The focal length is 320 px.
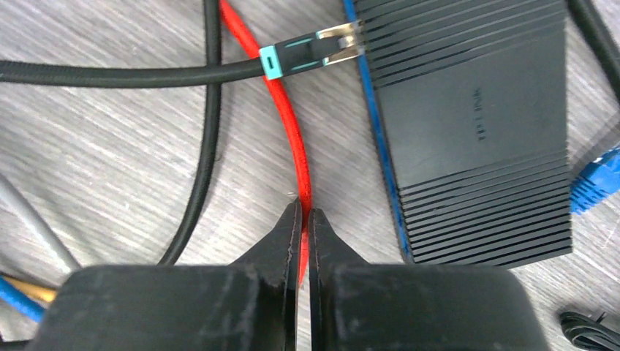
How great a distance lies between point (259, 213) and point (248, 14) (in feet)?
0.281

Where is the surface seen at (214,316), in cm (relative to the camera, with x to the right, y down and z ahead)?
(-1.0, 1.4, 3.1)

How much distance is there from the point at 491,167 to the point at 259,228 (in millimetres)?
104

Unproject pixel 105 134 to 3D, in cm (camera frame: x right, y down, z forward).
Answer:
(-9.0, -1.8, 13.7)

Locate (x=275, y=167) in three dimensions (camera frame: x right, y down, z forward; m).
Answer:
(-0.017, -0.004, 0.144)

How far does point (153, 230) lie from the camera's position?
154 mm

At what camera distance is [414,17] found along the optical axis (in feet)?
0.329

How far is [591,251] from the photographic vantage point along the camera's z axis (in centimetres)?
16.5

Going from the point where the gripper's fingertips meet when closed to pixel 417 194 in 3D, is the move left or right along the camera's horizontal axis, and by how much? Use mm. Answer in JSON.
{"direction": "right", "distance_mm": 43}

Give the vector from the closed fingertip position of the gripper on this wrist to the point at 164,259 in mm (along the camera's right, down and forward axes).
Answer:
(-68, 23, 2)

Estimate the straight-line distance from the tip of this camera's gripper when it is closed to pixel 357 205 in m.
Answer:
0.025

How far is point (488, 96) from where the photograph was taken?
0.109m

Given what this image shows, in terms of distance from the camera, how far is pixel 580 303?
17.7 cm

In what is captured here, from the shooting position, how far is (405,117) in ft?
0.363

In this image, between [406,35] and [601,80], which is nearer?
[406,35]

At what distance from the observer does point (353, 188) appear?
0.149 m

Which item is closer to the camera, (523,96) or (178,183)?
(523,96)

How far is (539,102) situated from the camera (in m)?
0.110

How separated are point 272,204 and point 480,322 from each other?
4.92 inches

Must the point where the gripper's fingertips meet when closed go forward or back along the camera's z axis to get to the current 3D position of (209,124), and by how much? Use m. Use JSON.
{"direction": "back", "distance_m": 0.020}

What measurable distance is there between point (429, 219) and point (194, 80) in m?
0.101

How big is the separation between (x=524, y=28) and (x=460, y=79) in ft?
0.081

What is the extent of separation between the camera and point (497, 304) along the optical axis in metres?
0.032

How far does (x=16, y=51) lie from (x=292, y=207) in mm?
126

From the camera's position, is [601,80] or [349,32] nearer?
[349,32]
